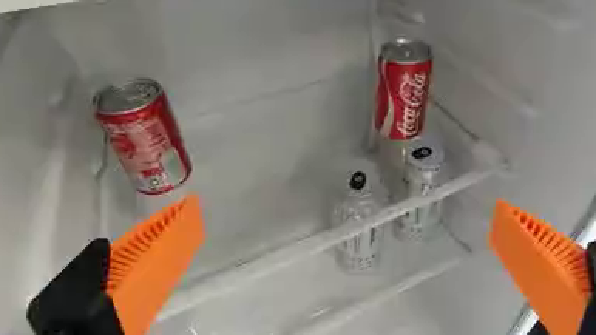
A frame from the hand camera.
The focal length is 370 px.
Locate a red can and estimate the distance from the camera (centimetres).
(145, 141), 32.1 cm
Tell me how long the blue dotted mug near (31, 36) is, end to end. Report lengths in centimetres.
I can't tell, because I don't see any blue dotted mug.
